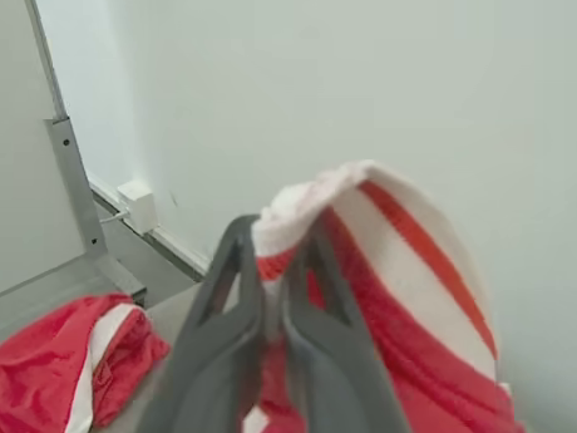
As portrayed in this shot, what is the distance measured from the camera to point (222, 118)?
936mm

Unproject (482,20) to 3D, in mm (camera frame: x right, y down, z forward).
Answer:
(173, -175, 545)

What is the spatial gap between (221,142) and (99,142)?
52.5 cm

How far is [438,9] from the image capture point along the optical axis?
22.62 inches

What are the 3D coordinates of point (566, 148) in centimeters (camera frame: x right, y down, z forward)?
(23.9, -5.8, 52.4)

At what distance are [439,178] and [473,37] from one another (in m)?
0.15

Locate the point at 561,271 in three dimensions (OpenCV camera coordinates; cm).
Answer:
(25.6, 5.2, 57.1)

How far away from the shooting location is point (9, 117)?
1031mm

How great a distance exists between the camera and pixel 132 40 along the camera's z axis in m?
1.07

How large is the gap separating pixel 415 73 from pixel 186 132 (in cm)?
51.6

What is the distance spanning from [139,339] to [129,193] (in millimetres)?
772

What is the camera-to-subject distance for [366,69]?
67.6cm

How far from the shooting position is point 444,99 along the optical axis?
60.7cm

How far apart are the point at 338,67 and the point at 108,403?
1.430 ft

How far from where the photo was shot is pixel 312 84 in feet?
2.48

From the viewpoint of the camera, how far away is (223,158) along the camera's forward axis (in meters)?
0.98

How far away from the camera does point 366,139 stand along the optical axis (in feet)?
2.35
